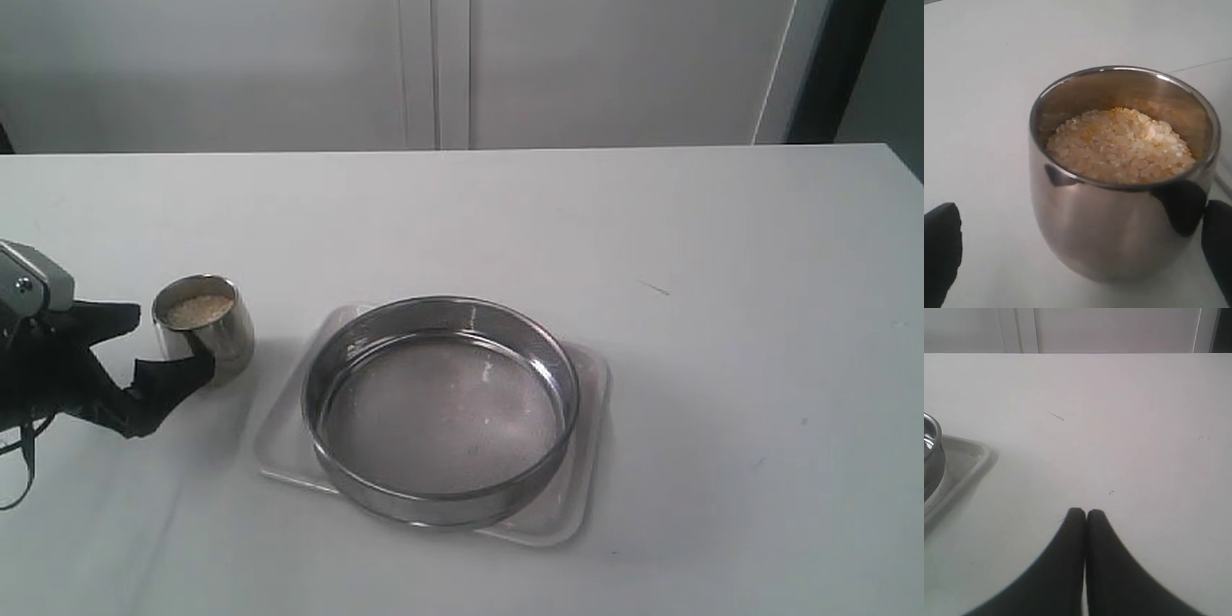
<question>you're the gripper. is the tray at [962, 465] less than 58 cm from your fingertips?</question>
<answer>Yep</answer>
